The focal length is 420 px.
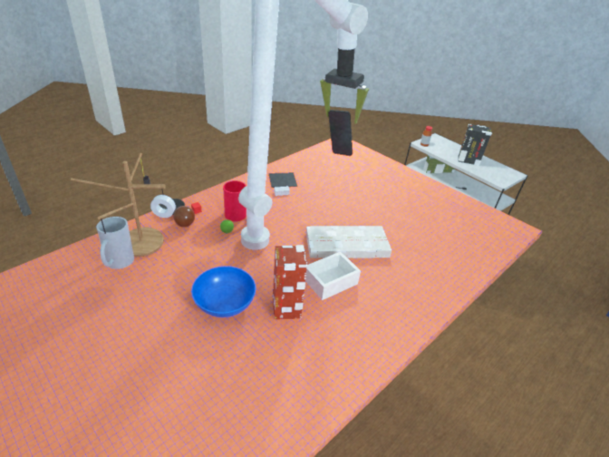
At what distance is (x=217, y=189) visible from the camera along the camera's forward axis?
147.5 cm

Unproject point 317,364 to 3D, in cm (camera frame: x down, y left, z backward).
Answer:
(30.9, -2.9, -95.1)

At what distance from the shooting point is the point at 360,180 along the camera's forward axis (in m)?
1.589

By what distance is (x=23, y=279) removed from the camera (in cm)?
106.9

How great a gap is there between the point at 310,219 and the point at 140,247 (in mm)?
538

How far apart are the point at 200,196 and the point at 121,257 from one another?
45.2 centimetres

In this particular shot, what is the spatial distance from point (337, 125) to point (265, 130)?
315 millimetres

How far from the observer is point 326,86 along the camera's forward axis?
1.203 metres

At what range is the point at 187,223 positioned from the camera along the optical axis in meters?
1.262

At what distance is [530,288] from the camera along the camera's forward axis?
2.503 meters

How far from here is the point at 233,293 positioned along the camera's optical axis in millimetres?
1090

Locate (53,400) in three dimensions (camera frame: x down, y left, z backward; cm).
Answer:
(35.3, 51.5, -82.6)

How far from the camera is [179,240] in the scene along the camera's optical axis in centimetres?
124.2

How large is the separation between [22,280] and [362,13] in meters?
1.116

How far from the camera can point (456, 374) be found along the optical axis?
2.004 m

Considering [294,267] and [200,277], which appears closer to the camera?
[294,267]

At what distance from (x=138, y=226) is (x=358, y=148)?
39.35 inches

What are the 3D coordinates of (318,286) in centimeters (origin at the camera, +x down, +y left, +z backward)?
(15.1, -3.6, -109.8)

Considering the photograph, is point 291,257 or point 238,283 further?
point 238,283

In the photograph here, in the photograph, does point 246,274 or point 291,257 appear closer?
point 291,257

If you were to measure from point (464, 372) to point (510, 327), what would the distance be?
432 mm
